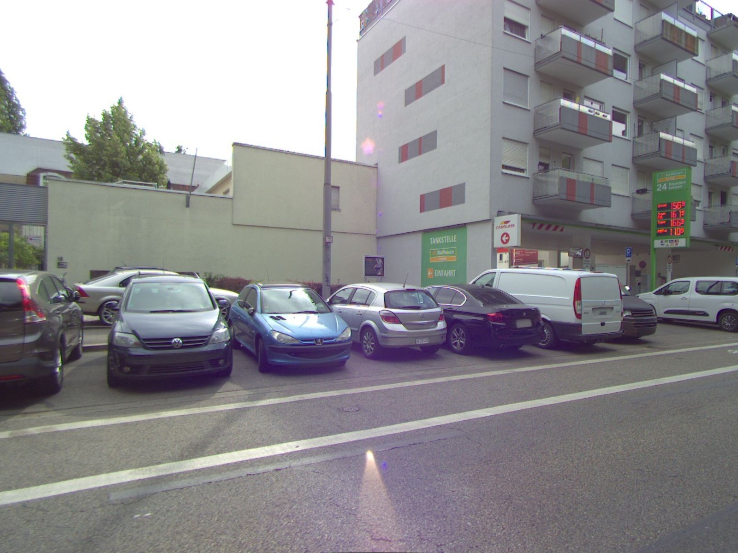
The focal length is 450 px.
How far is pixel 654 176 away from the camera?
20235 millimetres

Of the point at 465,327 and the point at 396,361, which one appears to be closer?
the point at 396,361

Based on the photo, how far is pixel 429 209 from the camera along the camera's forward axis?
863 inches

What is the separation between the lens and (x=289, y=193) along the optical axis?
24040 mm

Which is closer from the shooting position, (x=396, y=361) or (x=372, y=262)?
(x=396, y=361)

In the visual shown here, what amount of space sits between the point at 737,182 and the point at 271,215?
99.2 ft

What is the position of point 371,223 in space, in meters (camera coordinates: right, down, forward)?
(0.17, -3.00, 26.55)

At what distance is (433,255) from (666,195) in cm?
1051

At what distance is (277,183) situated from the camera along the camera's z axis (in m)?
23.8

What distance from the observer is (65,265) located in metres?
19.3

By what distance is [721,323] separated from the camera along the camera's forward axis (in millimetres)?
15591

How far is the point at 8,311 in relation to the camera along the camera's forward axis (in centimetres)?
550

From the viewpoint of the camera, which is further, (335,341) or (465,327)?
(465,327)

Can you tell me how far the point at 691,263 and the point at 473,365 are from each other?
105 feet

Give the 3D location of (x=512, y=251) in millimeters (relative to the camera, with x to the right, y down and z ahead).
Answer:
(13173, -2167, 41316)

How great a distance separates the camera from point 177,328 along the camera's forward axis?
646cm

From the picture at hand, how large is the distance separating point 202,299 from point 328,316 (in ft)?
8.61

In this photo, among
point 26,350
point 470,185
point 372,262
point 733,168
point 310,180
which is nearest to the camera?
point 26,350

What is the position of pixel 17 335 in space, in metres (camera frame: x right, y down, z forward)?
(-4.25, 0.69, 5.57)

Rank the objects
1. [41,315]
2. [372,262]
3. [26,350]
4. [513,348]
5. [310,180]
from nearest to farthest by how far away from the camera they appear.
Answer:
[26,350], [41,315], [513,348], [372,262], [310,180]

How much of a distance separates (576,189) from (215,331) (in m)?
16.9

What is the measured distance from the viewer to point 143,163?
31.0m

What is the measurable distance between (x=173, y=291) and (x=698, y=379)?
9515mm
